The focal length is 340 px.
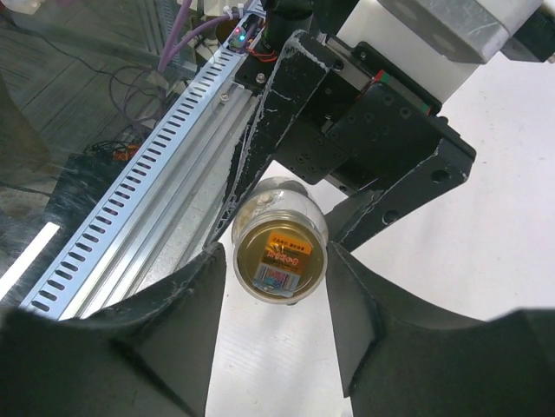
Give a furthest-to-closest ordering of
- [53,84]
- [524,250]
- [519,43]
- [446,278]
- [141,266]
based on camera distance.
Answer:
[53,84], [524,250], [446,278], [141,266], [519,43]

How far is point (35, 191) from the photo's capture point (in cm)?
35.6

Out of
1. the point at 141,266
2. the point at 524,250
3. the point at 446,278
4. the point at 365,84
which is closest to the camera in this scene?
the point at 365,84

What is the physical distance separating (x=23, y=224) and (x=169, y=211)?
0.144 m

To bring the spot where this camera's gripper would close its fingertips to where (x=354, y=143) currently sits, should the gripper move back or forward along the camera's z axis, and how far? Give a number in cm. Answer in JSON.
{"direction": "forward", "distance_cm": 3.3}

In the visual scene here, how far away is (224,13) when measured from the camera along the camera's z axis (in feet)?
1.676

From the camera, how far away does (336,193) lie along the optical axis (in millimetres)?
397

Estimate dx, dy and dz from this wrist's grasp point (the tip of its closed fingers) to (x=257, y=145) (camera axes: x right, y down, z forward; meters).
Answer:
(-0.009, -0.050, 0.020)

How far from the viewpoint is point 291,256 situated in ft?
0.465

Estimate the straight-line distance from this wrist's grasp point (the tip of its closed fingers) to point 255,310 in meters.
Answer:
0.196

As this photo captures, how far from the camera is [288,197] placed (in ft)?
0.549

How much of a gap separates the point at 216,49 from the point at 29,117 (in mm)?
255

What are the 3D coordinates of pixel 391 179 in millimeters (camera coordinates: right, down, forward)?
(58, -16, 174)

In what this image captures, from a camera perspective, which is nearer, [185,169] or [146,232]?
[146,232]

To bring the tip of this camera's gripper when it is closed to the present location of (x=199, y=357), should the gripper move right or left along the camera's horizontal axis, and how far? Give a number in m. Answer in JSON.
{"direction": "left", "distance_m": 0.022}

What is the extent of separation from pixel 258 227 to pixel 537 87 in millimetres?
602

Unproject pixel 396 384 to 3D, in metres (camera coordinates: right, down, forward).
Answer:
(0.023, 0.033, 0.064)

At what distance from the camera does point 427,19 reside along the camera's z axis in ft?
0.359

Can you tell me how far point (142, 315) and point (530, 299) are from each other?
434mm

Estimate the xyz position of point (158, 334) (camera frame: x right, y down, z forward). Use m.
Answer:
(-0.023, 0.024, 0.065)

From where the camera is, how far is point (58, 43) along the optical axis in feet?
1.483

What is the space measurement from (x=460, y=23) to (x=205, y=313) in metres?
0.120

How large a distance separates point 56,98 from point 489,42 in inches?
18.39

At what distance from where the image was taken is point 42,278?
0.319 meters

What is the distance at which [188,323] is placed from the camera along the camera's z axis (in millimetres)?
86

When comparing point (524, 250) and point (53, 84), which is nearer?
point (524, 250)

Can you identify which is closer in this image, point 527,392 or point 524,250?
point 527,392
